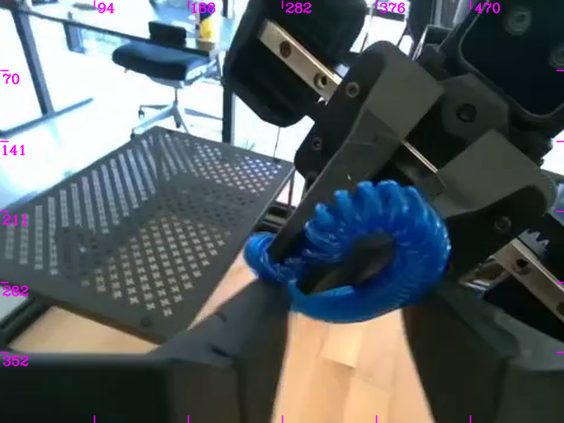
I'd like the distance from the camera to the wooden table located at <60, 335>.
0.465m

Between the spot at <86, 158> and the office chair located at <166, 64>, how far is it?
0.802m

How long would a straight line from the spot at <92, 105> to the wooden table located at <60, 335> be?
2.992m

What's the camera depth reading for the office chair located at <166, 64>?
2.123m

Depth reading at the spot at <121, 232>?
0.397m

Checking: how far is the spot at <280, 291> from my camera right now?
0.087m

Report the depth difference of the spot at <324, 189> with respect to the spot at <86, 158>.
-2.328m

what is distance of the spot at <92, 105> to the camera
3.033m

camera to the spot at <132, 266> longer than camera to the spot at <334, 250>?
Yes

